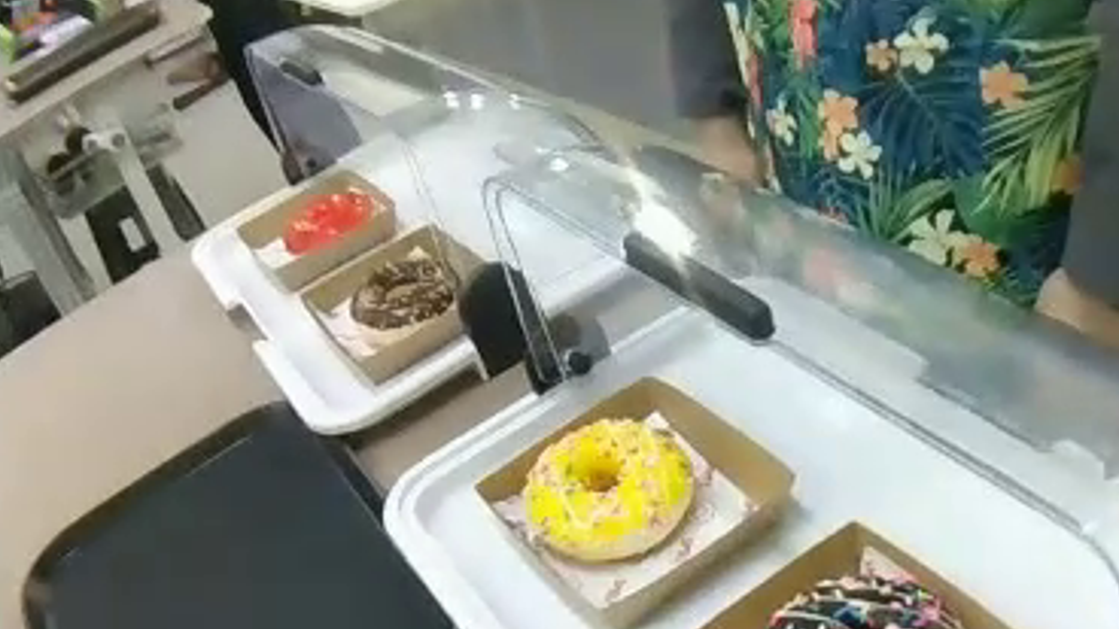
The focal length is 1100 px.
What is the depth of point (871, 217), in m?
0.725
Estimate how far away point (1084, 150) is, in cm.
59.9
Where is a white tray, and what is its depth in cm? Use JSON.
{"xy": [314, 375], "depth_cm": 80.6}
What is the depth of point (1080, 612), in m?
0.495
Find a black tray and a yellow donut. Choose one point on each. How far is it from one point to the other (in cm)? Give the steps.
Black tray: at (235, 624), depth ≈ 63.2 cm
Yellow donut: at (612, 487), depth ≈ 62.1 cm
Gap in the image plane ≈ 25.3 cm
Depth gap = 63.2 - 62.1 = 1.1 cm
Distance = √(gap in the image plane² + depth gap²) = √(25.3² + 1.1²) = 25.3 cm
